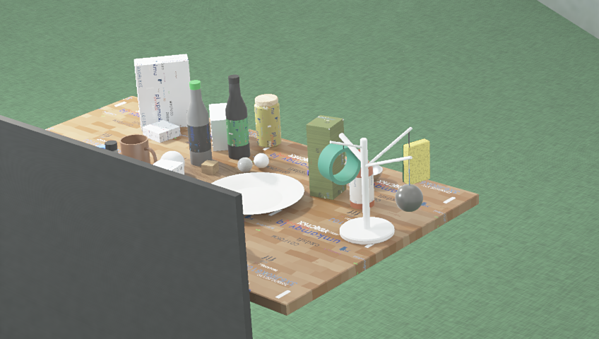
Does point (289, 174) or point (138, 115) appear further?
point (138, 115)

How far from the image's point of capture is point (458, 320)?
4.74 metres

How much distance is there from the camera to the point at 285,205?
3568mm

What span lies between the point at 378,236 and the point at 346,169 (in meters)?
0.21

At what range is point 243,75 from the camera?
7.16 meters

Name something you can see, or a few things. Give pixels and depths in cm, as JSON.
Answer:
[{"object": "jar", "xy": [268, 121], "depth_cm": 393.4}, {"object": "box", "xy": [218, 126], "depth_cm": 394.3}]

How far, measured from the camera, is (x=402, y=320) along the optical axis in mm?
4761

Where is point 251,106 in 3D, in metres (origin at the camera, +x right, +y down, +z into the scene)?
(-0.224, -0.294, 6.726)

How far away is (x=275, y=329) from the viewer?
4.75 meters

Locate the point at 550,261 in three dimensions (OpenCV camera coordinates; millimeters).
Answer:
(896, 329, 5098)

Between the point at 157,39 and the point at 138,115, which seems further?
the point at 157,39

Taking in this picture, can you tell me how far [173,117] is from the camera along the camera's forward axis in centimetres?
414.1

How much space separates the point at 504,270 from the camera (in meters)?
5.06

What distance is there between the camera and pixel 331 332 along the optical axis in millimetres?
4712

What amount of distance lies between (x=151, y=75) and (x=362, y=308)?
1.24 meters

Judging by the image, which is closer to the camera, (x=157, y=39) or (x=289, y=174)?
(x=289, y=174)

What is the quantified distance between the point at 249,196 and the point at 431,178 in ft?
7.49

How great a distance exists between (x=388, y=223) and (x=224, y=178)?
0.51 meters
